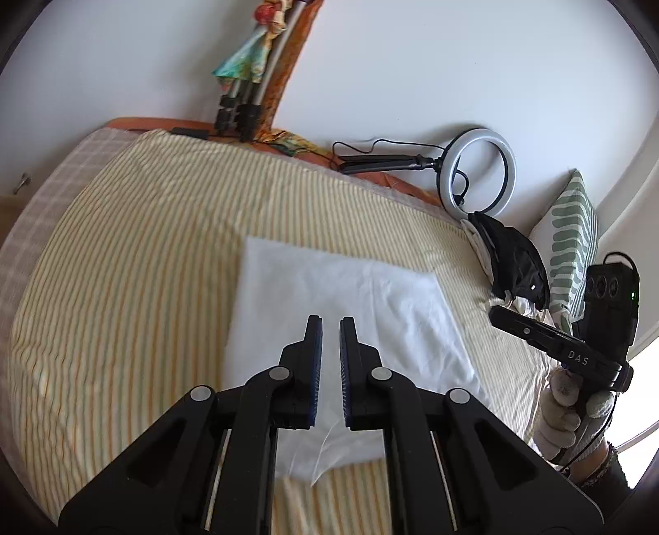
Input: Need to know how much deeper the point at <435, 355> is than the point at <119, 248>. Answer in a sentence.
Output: The point at <435, 355> is 5.7 centimeters farther back.
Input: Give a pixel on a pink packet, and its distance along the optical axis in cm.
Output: I can't tell, because I don't see any pink packet.
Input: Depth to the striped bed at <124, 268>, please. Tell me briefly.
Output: Looks like 17.2 centimeters.
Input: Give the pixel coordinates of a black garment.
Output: <515, 264>
